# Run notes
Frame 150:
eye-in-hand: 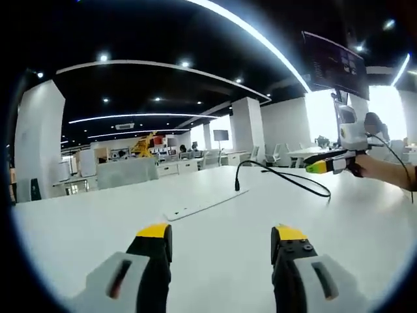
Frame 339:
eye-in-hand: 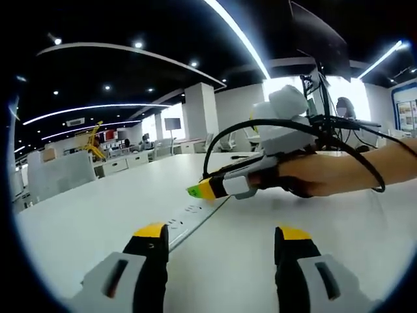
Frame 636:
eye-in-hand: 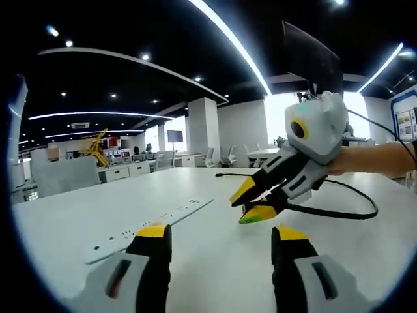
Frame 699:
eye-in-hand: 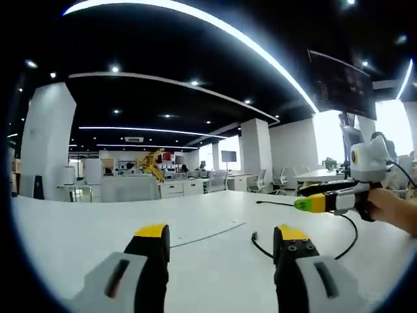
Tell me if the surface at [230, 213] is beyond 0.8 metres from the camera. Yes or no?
no
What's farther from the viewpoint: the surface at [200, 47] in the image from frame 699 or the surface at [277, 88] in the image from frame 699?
surface at [277, 88] in the image from frame 699
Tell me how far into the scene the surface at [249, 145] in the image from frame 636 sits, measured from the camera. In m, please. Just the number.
4.79
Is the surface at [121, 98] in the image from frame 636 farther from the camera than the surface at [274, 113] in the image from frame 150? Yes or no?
no
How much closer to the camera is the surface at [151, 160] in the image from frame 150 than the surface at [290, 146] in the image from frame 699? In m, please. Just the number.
3.61
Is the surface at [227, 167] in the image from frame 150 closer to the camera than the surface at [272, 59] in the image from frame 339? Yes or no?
yes
